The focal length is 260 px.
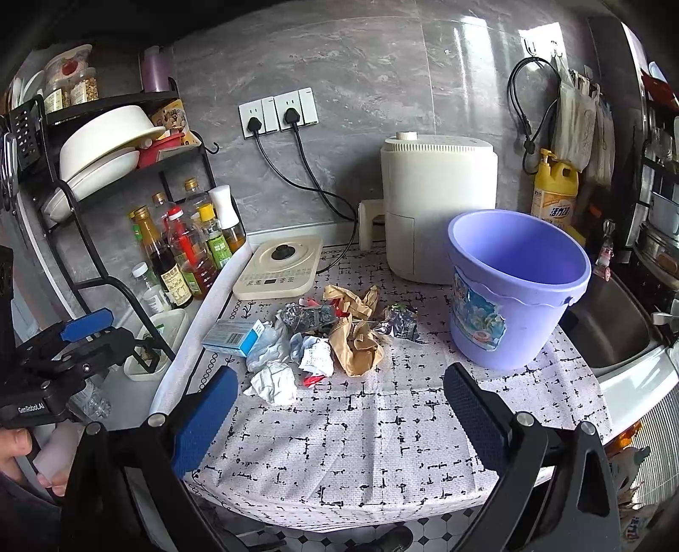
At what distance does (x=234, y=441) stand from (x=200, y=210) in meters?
0.47

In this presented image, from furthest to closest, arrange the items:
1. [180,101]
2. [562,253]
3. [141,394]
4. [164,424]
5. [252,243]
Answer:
[252,243]
[180,101]
[141,394]
[562,253]
[164,424]

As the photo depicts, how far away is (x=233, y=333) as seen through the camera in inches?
15.43

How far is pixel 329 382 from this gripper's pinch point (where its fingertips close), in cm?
22.8

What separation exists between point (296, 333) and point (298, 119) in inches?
17.41

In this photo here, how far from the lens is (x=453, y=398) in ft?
0.33

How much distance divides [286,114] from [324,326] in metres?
0.45

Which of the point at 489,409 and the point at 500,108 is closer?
the point at 489,409

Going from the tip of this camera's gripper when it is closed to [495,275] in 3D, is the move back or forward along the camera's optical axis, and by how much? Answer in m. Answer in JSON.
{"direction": "forward", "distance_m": 0.081}

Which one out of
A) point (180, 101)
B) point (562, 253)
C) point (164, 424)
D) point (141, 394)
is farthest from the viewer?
point (180, 101)

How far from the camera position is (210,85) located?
1.358 ft

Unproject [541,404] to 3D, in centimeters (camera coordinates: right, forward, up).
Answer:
(26.3, 24.0, -14.8)

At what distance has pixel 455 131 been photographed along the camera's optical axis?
0.47 m

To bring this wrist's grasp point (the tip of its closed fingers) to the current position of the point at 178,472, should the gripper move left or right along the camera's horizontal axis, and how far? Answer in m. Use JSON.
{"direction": "left", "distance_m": 0.050}

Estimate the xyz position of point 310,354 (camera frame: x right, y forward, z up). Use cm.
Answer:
(-3.5, 30.2, -7.5)

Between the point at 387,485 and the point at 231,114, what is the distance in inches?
28.84

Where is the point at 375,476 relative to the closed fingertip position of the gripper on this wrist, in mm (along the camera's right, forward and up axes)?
(38, 96, -161)

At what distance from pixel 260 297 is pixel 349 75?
1.657ft

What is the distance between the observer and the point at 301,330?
36.0 cm

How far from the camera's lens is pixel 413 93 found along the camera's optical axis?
42.9 centimetres

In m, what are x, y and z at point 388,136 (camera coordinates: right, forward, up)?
(0.109, 0.498, 0.343)

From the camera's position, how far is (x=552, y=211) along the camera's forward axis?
18.46 inches

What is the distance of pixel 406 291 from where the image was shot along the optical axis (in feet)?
1.52

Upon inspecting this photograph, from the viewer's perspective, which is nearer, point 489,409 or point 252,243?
point 489,409

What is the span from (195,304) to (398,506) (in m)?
0.55

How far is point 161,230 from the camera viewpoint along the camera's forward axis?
462 millimetres

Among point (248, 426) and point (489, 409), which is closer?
point (489, 409)
